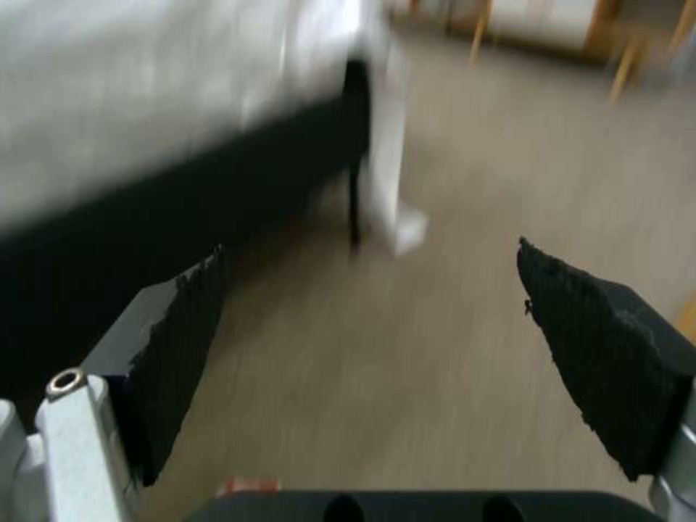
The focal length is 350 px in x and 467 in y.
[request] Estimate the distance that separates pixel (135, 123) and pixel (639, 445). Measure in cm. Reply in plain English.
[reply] They're about 52.1 centimeters apart.
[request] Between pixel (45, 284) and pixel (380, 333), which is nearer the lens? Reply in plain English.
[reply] Pixel (45, 284) is closest.
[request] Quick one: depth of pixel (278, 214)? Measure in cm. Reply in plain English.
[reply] 67.1 centimeters or so.
